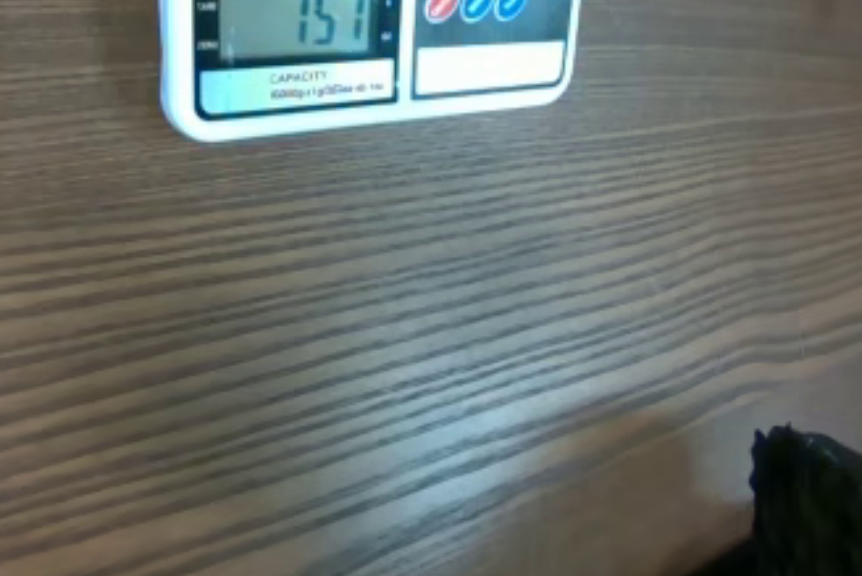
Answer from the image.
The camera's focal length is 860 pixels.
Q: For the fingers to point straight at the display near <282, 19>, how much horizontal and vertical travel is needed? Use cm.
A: left 2.7 cm, up 0.3 cm
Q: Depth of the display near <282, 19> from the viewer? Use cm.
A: 24.1 cm
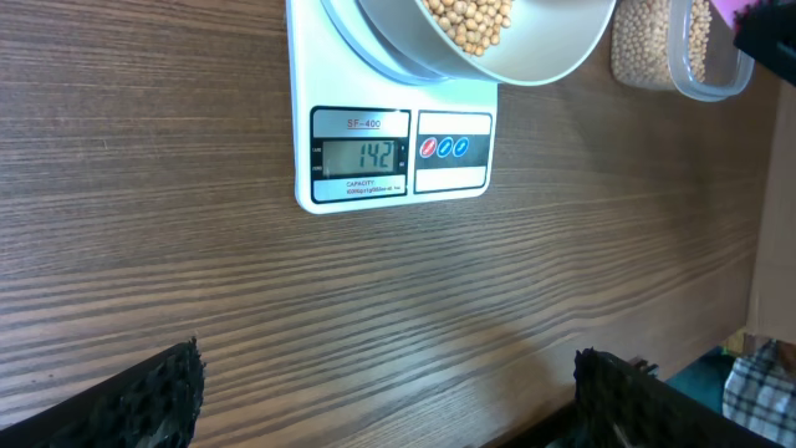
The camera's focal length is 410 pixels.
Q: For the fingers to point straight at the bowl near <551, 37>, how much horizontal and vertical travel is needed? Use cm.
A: right 8.9 cm, up 6.7 cm
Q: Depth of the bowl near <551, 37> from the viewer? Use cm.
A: 23.5 cm
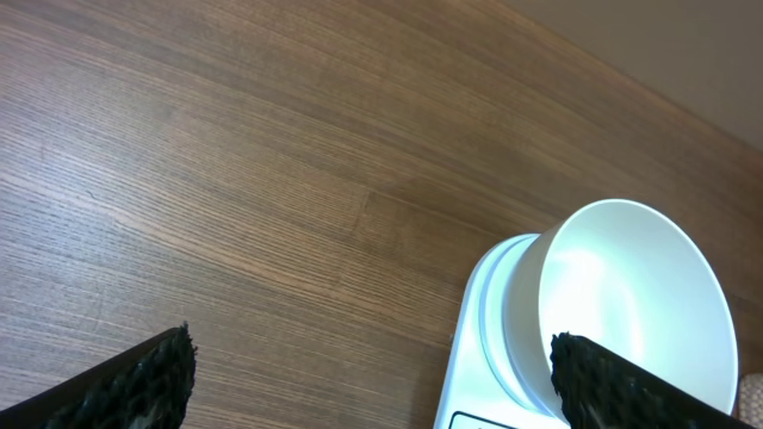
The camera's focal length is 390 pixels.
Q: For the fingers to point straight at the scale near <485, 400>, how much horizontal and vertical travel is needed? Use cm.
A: right 7.7 cm, down 17.6 cm
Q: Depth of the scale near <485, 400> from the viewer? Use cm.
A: 28.4 cm
